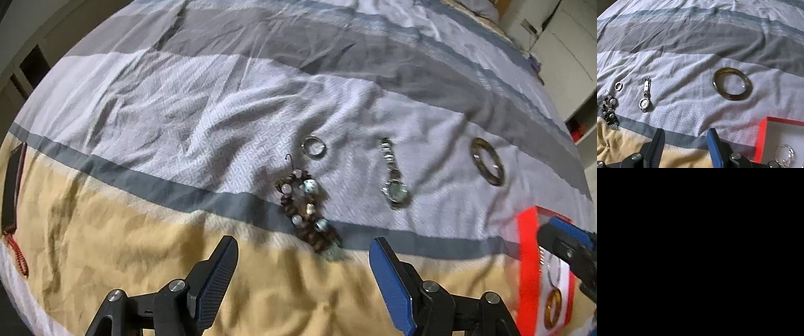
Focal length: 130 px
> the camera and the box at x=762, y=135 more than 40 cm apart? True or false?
False
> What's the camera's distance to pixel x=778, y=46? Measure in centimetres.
31.8 cm
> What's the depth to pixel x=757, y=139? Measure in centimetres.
19.6 cm
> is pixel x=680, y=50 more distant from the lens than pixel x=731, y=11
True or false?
False
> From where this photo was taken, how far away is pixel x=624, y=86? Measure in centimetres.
26.9 cm
